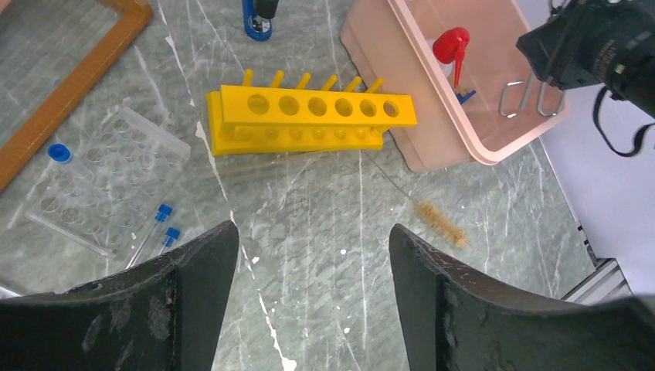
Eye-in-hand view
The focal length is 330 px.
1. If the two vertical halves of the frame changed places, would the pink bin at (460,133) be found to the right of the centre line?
No
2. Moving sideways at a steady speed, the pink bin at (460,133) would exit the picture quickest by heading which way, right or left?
Right
